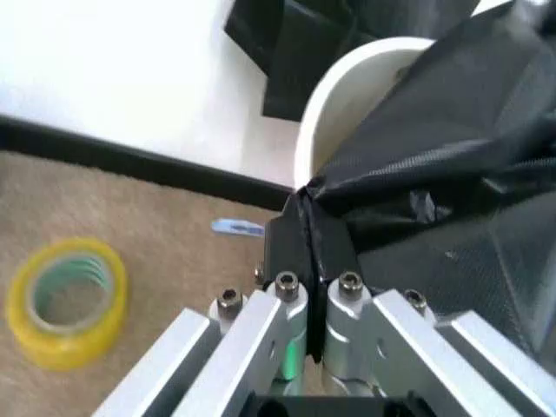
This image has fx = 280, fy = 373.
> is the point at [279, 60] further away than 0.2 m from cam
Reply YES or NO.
YES
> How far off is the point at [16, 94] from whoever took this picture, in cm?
36.2 cm from the camera.
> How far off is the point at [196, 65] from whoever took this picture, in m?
I'd say 0.384 m.
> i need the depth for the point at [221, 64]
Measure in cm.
The point at [221, 64] sits about 38.9 cm away.
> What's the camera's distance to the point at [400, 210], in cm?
That's 13.6 cm.
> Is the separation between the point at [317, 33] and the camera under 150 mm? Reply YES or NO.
NO
